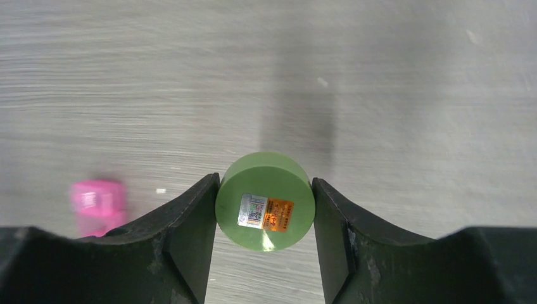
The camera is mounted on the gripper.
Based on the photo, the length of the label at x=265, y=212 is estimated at 0.024 metres.
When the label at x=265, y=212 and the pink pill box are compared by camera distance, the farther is the pink pill box.
